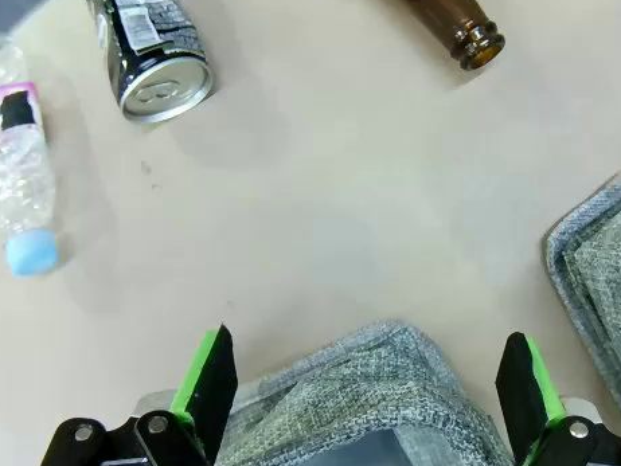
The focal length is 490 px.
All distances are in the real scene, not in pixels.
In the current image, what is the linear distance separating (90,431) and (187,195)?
0.600ft

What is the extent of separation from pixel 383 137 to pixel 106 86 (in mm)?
177

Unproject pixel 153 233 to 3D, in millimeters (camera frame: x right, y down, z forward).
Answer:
(-89, 0, 267)

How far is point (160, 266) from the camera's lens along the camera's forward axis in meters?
0.264

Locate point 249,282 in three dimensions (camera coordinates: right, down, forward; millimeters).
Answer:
(-32, 26, 253)

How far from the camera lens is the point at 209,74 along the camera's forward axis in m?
0.250

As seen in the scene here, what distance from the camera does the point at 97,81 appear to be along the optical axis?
0.932ft

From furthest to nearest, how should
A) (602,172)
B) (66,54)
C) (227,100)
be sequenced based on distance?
(66,54) > (227,100) > (602,172)

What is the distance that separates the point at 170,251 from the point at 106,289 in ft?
0.160

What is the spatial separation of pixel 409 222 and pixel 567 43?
13.5 centimetres

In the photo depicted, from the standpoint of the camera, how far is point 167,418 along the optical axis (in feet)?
0.322

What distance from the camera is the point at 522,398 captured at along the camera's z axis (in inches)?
4.51

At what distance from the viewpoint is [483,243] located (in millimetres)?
231

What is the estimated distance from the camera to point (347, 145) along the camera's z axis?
9.76 inches

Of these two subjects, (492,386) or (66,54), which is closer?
(492,386)

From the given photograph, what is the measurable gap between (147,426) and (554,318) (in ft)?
0.659

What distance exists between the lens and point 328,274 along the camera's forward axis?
0.245m

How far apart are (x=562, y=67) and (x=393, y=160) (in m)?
0.107

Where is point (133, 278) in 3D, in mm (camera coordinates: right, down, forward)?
(-102, 26, 267)

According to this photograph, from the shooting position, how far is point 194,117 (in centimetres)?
26.7

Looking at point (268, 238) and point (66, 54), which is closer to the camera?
point (268, 238)

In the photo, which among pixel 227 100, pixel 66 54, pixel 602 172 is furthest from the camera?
pixel 66 54

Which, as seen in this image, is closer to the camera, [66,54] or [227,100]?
[227,100]
